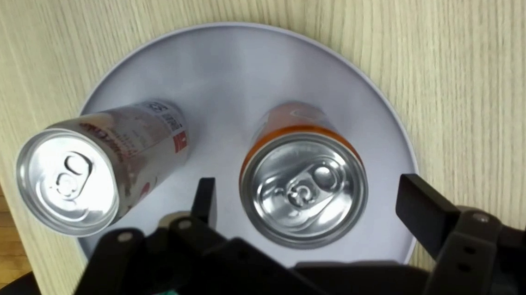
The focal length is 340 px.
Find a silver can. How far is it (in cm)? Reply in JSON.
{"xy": [134, 151], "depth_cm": 17.0}
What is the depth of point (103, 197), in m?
0.158
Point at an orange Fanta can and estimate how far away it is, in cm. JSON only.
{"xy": [303, 192], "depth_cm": 14.5}
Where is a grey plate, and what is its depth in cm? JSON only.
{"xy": [221, 63], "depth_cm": 23.5}
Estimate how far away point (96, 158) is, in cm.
15.4
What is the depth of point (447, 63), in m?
0.221
